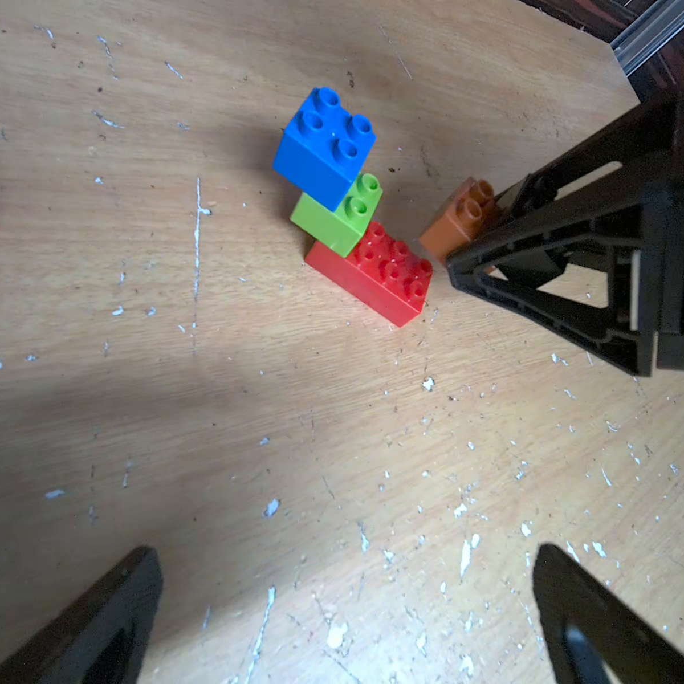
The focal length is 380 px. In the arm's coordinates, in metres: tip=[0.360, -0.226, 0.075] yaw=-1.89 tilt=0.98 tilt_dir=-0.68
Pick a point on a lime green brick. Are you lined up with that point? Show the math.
Lime green brick: pixel (338, 229)
Where the gripper would land if it went straight down: (259, 551)
Gap right in the picture ≈ 0.015 m
Gap up in the picture ≈ 0.123 m
Picture right, in the arm's axes = (cos(yaw), sin(yaw)) = (cos(-1.89), sin(-1.89)) = (-0.314, -0.949)
Picture up, in the arm's axes = (-sin(yaw), cos(yaw)) = (0.949, -0.314)
Move = gap right · picture right + gap up · picture up = 0.015 · (-0.314, -0.949) + 0.123 · (0.949, -0.314) = (0.112, -0.053) m
New position = tip + move = (0.360, -0.226) + (0.112, -0.053) = (0.472, -0.279) m
Distance to move = √(0.112² + (-0.053)²) = 0.124 m
Lined up (within 0.02 m)? 0.124 ≥ 0.02, so no
